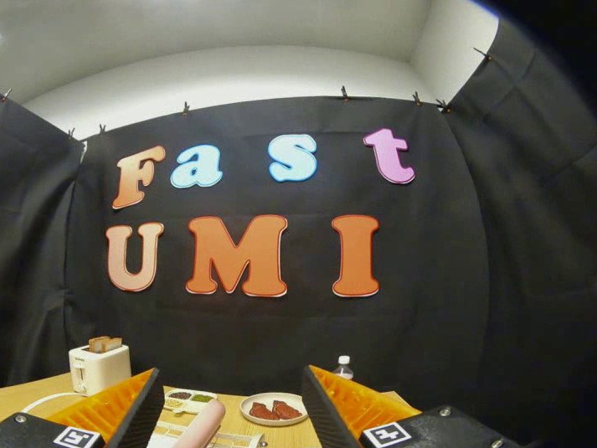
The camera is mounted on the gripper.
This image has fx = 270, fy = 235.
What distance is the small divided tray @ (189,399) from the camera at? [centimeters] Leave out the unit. 54.5
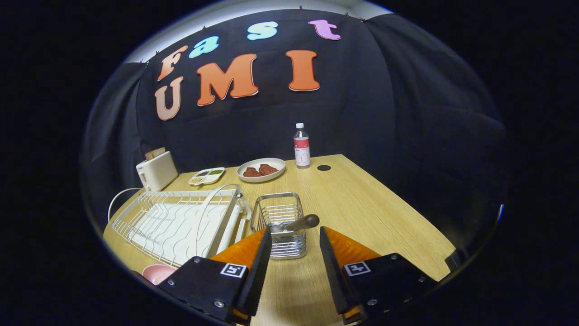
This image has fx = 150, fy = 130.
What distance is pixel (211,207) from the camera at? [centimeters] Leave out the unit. 33.5
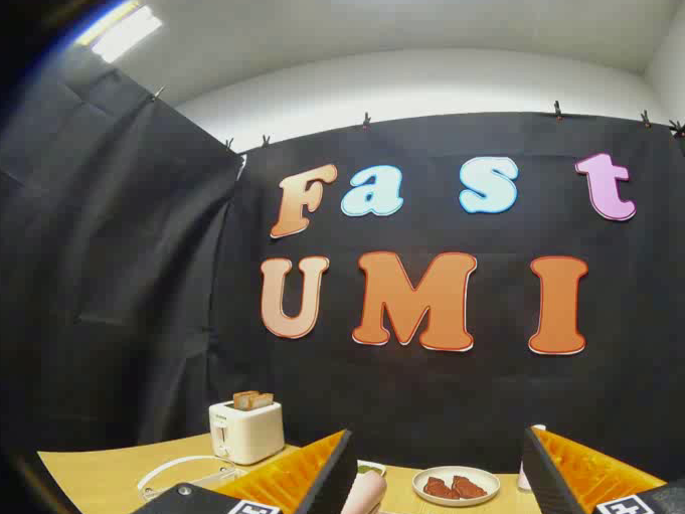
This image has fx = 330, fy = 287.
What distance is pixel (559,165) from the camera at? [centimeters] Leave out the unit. 84.7
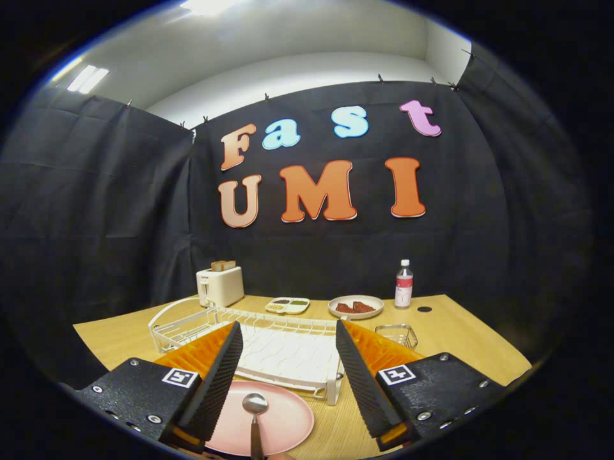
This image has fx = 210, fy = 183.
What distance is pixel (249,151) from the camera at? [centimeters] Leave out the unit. 106.7
